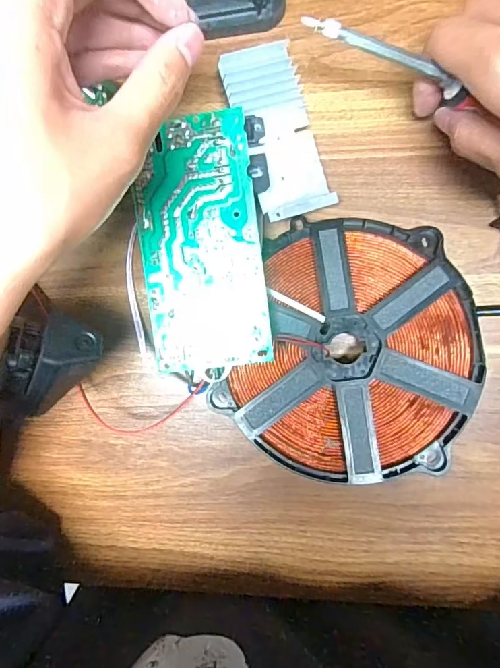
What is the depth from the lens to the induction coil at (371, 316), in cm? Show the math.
Edge pixels: (212, 387), (482, 385)
Real size across the line of sight: about 17.0 cm
Apparent size = sqrt((482 - 212)^2 + (387 - 385)^2) = 270 px
Focal length: about 460 px
Distance from the camera = focal length * real size / apparent size = 460 * 17.0 / 270 = 29.0 cm
